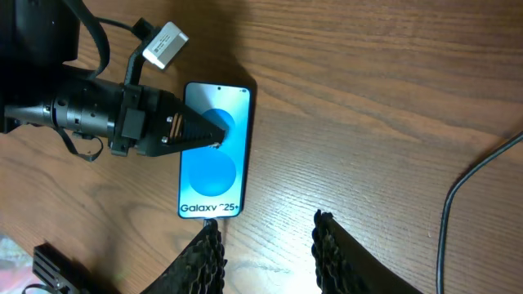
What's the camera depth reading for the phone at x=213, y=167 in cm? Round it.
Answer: 31 cm
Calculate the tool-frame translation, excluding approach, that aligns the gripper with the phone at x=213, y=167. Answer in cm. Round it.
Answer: 5 cm left / 8 cm down
